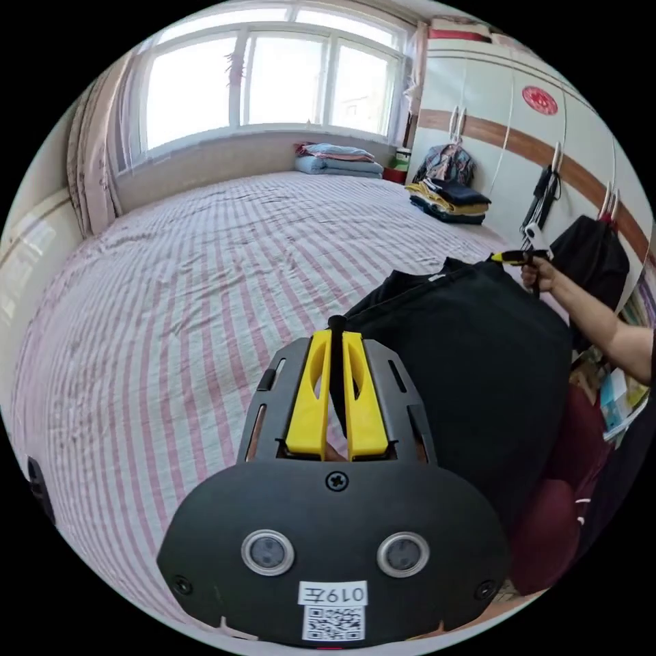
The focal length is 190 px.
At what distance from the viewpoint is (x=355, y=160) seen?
3.633 ft

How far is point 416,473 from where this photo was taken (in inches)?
1.81

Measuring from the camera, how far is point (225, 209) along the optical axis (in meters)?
0.589

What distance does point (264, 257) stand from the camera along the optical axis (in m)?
0.383

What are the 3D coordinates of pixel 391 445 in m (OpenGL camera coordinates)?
(0.023, -0.042, -0.062)

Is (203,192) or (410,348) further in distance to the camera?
(203,192)

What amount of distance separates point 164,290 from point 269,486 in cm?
42.8

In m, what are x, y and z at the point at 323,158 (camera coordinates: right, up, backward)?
(-0.053, 1.229, -1.037)

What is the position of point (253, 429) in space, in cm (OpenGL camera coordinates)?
(-3.0, -3.8, -6.6)

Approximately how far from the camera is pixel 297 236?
0.443 meters

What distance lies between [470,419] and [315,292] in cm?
28.8

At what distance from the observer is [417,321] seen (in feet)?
0.882

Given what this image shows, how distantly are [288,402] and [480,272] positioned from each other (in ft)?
1.770

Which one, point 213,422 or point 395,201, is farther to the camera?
point 395,201

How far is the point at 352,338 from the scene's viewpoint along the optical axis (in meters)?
0.116

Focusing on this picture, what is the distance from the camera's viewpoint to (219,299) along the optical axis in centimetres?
29.4

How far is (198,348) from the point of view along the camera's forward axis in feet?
0.755

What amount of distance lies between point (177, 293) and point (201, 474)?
0.315 meters

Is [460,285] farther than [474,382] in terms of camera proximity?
Yes

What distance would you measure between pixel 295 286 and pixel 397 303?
0.170 m

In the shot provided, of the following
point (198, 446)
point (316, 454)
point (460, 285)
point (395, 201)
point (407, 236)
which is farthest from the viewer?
point (395, 201)

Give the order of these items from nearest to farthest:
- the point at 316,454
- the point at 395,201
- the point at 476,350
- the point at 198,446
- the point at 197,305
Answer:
the point at 316,454 < the point at 198,446 < the point at 476,350 < the point at 197,305 < the point at 395,201

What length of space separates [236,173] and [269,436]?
1876 mm
